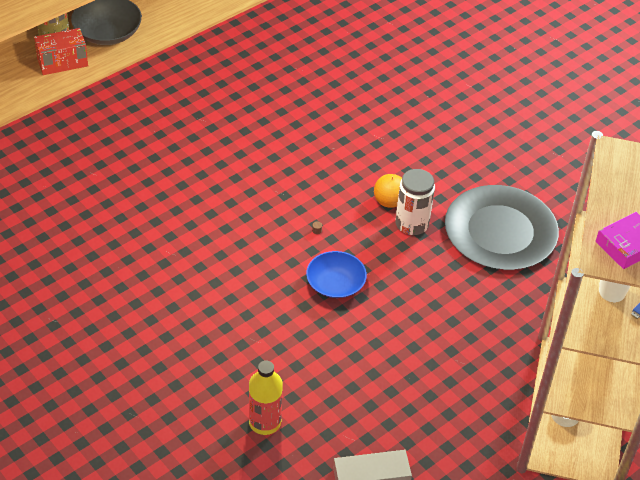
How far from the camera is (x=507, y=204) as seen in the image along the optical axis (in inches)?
122.24

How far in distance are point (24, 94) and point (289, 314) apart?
92.5 centimetres

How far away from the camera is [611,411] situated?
2.49 meters

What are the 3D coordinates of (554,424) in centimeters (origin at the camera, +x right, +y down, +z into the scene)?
(47.1, 37.1, 270.6)

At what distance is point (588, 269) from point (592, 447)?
0.61m

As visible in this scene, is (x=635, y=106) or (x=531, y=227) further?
(x=635, y=106)

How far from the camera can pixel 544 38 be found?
3.51m

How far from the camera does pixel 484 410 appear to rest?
2.73m

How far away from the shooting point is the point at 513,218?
3.08 metres

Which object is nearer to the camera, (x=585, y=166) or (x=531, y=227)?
(x=585, y=166)

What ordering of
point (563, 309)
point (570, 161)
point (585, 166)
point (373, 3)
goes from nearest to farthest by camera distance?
1. point (563, 309)
2. point (585, 166)
3. point (570, 161)
4. point (373, 3)

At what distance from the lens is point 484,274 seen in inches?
116.88

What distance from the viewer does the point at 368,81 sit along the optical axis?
11.070ft

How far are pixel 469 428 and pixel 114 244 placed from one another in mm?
886

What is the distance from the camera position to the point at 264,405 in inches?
102.04

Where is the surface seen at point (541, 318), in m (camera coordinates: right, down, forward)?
(0.476, 0.169, 2.893)

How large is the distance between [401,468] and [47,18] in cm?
133.1
